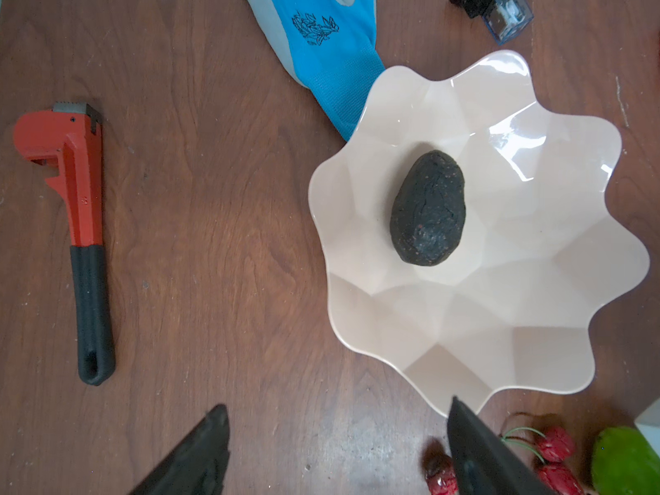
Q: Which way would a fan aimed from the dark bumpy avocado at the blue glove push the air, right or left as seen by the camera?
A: left
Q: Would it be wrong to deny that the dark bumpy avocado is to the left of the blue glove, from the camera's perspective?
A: no
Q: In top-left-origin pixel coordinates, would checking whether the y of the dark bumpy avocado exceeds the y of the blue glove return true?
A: yes
